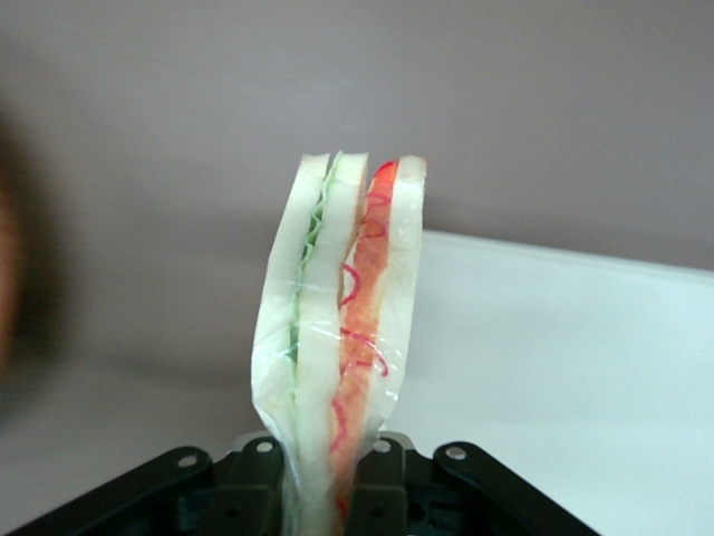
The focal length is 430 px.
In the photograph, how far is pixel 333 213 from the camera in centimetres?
14.3

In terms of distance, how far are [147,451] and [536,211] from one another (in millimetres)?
317

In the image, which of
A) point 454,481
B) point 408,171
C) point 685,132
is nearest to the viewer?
point 454,481

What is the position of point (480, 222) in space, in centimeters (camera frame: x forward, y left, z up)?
(28.0, -7.8, 3.3)

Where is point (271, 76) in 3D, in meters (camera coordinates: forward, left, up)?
(0.255, 0.052, 0.117)

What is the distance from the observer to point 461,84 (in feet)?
0.853

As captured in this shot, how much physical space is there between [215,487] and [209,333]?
0.661 feet

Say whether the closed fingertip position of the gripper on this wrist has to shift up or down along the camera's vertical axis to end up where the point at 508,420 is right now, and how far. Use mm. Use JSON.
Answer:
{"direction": "down", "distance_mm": 54}

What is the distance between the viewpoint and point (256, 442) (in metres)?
0.121

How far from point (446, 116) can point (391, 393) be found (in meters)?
0.199

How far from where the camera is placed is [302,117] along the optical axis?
10.29 inches

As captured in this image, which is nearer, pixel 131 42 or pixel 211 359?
pixel 131 42

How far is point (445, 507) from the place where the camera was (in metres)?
0.105

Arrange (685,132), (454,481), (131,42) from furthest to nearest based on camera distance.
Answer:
(685,132) > (131,42) > (454,481)

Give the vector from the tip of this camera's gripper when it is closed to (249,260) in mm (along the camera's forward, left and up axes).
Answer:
(117, 60, 61)

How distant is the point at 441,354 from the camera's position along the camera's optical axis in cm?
30.0

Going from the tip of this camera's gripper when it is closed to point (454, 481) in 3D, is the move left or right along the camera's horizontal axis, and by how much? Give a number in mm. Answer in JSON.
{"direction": "right", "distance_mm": 35}

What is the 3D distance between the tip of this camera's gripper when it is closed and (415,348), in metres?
0.144

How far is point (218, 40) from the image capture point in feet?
0.820

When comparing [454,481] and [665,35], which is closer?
[454,481]

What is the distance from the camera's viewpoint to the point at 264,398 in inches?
4.62

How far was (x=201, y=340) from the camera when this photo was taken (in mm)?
292

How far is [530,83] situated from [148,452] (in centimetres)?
35.8

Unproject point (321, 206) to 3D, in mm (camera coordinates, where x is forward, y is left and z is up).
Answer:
(145, 13, 23)

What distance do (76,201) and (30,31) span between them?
9.5cm

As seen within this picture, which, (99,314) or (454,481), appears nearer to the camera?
(454,481)

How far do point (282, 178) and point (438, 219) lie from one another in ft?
0.335
